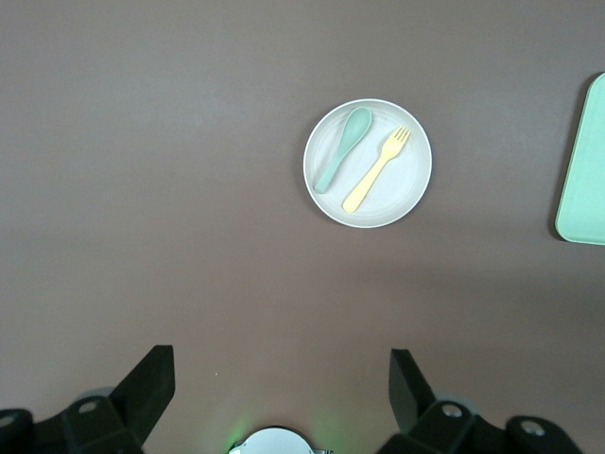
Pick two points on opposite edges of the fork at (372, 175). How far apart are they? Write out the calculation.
Actual span: about 15.8 cm
Edges: (348, 211), (405, 128)
Span in the image = sqrt((405 - 348)^2 + (211 - 128)^2) = 101 px
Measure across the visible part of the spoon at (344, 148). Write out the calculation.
Actual span: about 14.7 cm
Edges: (323, 193), (365, 107)
Span in the image = sqrt((365 - 323)^2 + (193 - 107)^2) = 96 px
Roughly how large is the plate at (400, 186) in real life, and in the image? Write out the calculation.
Actual span: about 20.1 cm
Edges: (367, 99), (367, 227)
Span in the image = 227 - 99 = 128 px
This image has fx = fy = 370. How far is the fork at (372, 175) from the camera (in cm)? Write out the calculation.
Distance from the camera = focal length * actual span / span in the image = 370 * 15.8 / 101 = 57.9 cm
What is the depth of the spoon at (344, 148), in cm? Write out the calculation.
Distance from the camera = focal length * actual span / span in the image = 370 * 14.7 / 96 = 56.7 cm
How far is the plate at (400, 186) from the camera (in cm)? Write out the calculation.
Distance from the camera = focal length * actual span / span in the image = 370 * 20.1 / 128 = 58.1 cm
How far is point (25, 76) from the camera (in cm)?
58.6
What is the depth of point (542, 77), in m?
0.557
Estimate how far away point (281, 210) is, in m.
0.614
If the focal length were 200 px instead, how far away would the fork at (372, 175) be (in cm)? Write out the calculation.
Distance from the camera = focal length * actual span / span in the image = 200 * 15.8 / 101 = 31.3 cm
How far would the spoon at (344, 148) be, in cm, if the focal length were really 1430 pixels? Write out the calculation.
Distance from the camera = focal length * actual span / span in the image = 1430 * 14.7 / 96 = 219.0 cm
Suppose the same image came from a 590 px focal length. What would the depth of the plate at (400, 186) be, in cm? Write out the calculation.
Distance from the camera = focal length * actual span / span in the image = 590 * 20.1 / 128 = 92.6 cm
